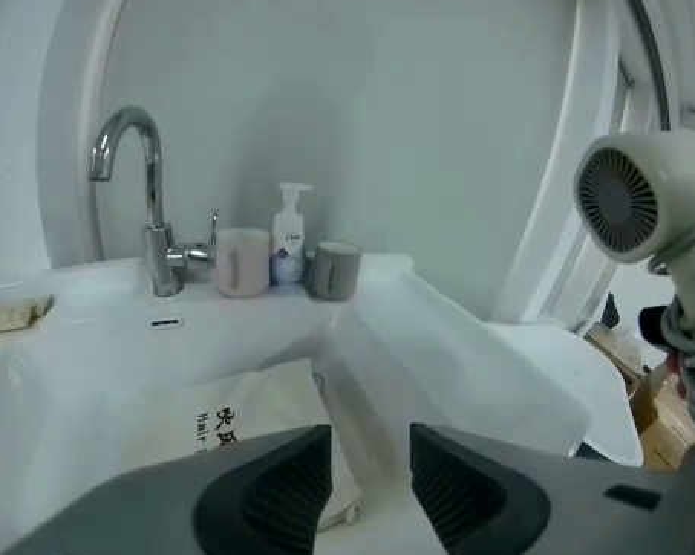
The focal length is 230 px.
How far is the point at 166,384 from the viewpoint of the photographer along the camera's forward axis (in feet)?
1.002

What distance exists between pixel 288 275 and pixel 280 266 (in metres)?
0.023

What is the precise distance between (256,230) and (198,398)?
276 mm

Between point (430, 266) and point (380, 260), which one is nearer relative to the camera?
point (380, 260)

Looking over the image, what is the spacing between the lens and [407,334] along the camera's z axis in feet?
1.152

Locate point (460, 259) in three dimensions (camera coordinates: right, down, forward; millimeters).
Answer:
(446, -83, 862)

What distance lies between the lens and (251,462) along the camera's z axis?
5.6 centimetres

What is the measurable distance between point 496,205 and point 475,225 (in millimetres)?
145

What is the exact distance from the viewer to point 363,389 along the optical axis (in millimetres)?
321

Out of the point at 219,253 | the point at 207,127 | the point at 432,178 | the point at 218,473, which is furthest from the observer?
the point at 432,178

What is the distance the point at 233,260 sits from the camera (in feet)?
1.050

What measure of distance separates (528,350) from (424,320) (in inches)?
27.25

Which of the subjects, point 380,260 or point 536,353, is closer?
point 380,260

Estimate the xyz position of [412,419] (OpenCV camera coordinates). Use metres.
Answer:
(0.077, 0.172, 0.238)

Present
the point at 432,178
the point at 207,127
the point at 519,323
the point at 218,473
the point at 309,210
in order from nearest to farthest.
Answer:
1. the point at 218,473
2. the point at 207,127
3. the point at 309,210
4. the point at 432,178
5. the point at 519,323

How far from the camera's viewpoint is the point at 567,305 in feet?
4.821

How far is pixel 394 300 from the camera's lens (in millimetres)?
457

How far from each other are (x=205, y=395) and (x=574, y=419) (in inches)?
19.96

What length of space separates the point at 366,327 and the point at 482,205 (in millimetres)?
748

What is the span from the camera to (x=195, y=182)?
0.446 m

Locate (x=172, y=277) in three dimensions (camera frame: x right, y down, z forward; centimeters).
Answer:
(-27.7, -0.8, 32.6)

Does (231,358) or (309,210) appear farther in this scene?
(309,210)

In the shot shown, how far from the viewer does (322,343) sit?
412 millimetres
